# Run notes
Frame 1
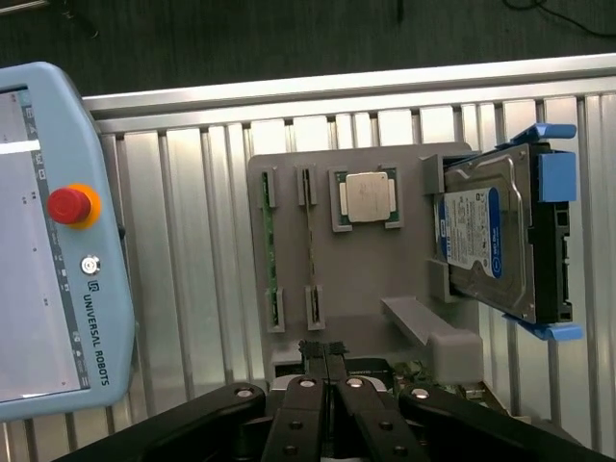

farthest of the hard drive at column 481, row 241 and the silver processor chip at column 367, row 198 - the silver processor chip
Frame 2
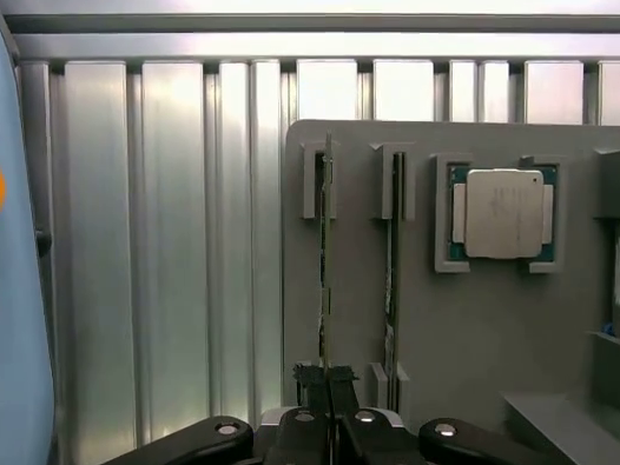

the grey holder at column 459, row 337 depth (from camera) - 9.5 in
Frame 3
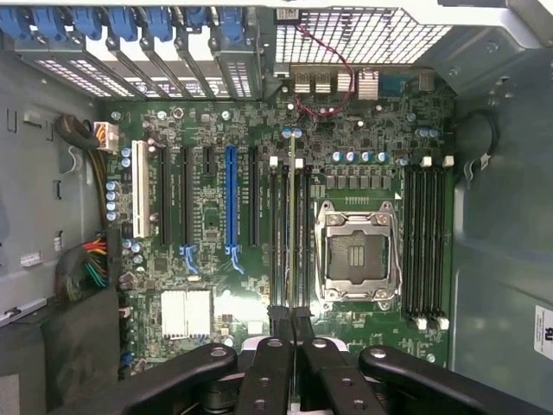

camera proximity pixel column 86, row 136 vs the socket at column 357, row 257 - pixel column 86, row 136
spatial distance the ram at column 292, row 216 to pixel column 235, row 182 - 2.4 in
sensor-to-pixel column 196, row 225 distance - 12.5 in
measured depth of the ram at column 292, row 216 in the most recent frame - 12.2 in
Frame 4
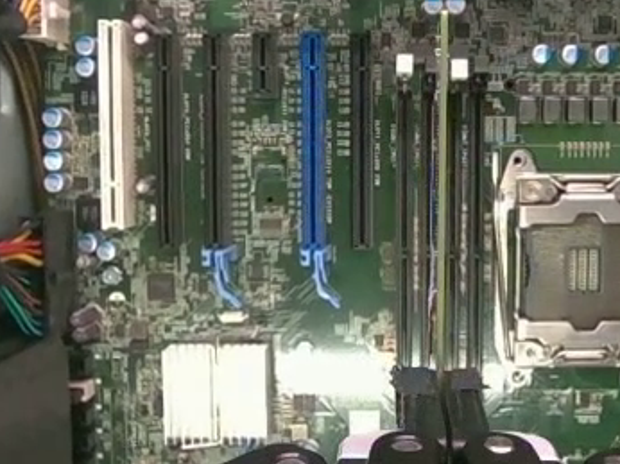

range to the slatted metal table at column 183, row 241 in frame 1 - 14.1 in
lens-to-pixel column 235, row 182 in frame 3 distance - 12.2 in
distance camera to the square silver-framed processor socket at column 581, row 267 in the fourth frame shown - 11.6 in
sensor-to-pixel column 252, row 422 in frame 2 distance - 9.7 in
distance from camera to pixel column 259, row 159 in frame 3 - 12.4 in
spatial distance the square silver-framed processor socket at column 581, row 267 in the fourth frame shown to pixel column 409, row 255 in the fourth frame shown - 2.9 in
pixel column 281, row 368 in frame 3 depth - 3.6 in
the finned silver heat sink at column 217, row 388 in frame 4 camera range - 12.4 in
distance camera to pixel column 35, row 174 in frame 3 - 9.1 in
